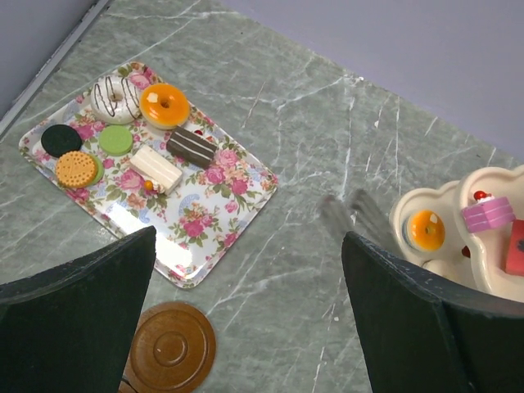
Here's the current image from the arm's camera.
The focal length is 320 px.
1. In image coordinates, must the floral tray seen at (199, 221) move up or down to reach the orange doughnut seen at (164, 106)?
up
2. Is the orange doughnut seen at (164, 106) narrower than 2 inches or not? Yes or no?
no
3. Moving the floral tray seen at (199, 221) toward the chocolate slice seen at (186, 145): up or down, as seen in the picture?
up
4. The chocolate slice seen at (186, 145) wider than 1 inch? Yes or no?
yes
